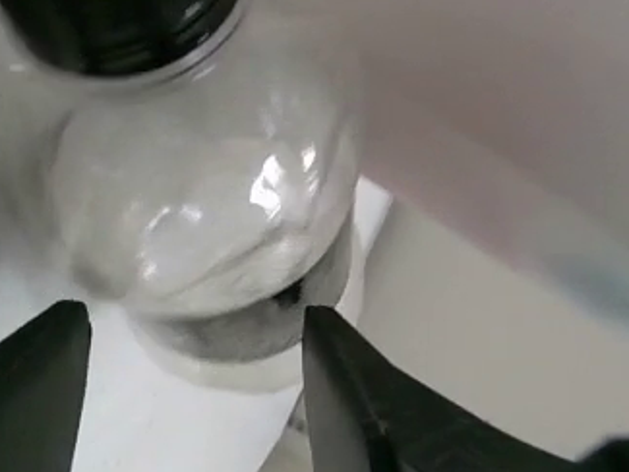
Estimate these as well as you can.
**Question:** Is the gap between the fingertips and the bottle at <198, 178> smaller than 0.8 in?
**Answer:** no

